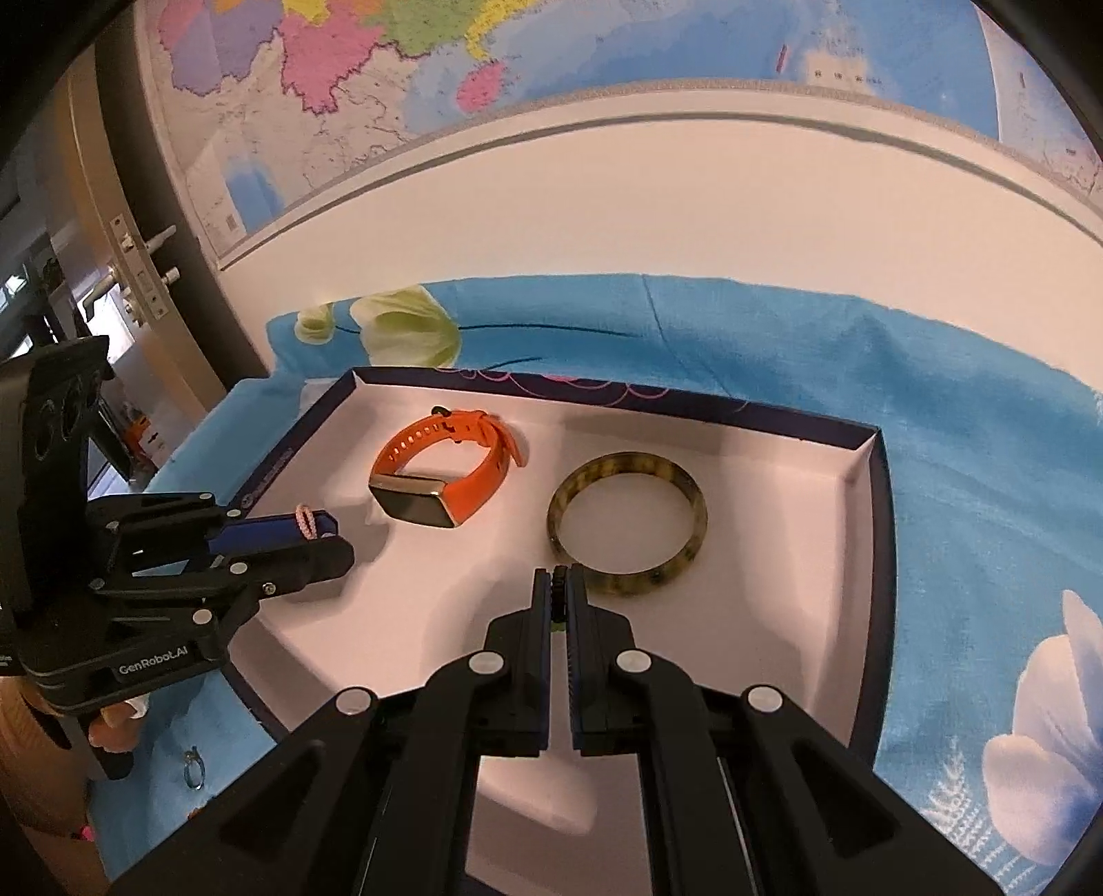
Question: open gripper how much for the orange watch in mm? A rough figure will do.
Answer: 67 mm

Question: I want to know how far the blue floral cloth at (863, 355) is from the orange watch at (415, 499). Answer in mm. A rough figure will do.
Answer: 227 mm

